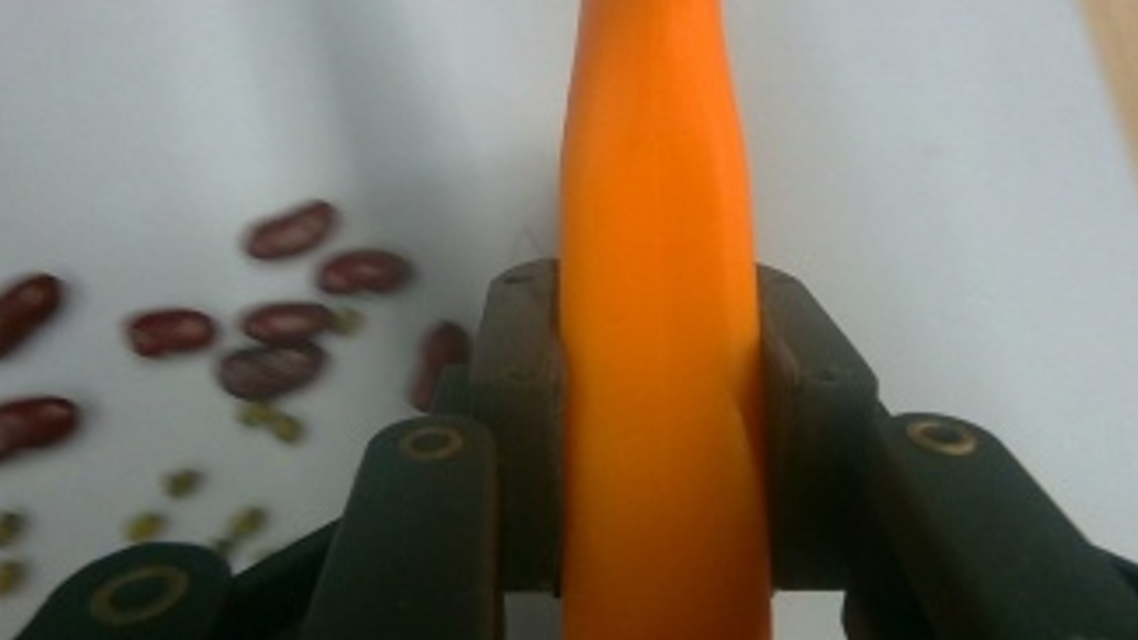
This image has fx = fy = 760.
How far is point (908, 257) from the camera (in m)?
0.184
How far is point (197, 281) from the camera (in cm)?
12.8
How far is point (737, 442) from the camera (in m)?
0.068
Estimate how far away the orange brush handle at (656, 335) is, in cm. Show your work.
Actual size ≈ 1.9 cm
Endpoints: (561, 336), (758, 334)
Size in the image = √((758 - 561)² + (336 - 334)²) = 197 px
Distance from the camera = focal length · actual size / size in the image = 760 · 1.9 / 197 = 7.3 cm
